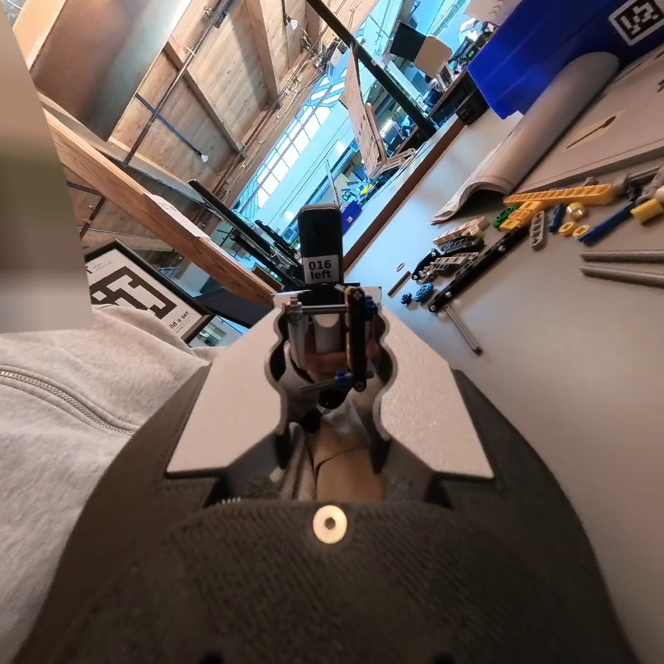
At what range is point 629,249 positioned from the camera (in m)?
0.126

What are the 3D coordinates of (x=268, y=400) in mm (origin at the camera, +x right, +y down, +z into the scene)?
(-18, 20, 79)

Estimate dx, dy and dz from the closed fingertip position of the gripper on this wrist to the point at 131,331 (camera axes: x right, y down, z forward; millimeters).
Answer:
(-217, 14, 150)

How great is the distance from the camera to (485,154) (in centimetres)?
42.2

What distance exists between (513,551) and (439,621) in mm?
17

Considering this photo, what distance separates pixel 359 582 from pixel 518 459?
0.150 ft

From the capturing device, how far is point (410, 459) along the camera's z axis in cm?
6.6

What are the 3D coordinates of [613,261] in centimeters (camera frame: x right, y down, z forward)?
(13.0, -3.2, 12.9)

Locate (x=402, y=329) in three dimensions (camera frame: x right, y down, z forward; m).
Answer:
(0.028, -0.001, 0.112)

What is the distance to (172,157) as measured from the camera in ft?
14.173

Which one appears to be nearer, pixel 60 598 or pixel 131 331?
pixel 60 598

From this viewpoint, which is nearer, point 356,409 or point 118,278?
point 356,409

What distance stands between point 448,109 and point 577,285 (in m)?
3.272

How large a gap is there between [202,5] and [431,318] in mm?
4609

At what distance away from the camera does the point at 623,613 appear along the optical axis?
0.216 feet

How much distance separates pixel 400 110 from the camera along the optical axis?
4.922 m

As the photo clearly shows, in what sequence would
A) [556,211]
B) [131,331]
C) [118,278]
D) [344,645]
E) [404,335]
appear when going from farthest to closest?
[118,278] > [131,331] > [556,211] > [404,335] > [344,645]

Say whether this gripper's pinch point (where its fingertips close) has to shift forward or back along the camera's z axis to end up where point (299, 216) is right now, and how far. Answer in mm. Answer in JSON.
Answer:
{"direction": "forward", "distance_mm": 126}

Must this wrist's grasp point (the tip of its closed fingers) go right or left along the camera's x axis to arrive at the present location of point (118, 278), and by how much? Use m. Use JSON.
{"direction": "left", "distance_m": 0.515}

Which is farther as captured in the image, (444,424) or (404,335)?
(404,335)

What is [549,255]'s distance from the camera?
6.52 inches

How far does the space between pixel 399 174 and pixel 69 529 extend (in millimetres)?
1452

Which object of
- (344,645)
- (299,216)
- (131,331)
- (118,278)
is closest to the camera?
(344,645)

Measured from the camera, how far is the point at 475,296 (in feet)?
0.657

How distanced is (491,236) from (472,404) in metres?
0.215

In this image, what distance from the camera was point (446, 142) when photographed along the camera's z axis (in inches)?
31.39

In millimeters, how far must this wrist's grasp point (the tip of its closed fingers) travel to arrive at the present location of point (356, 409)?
130
